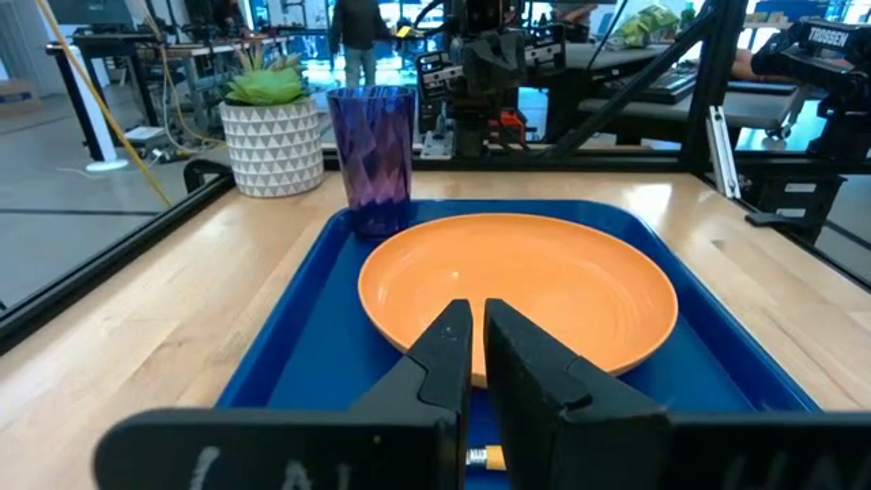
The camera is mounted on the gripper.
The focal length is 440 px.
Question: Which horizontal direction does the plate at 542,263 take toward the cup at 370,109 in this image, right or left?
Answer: left

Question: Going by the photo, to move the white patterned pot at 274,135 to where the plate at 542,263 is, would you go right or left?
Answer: right

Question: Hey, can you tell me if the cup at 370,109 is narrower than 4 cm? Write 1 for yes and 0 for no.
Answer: 0

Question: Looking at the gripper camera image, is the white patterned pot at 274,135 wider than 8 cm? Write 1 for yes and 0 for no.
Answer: 1

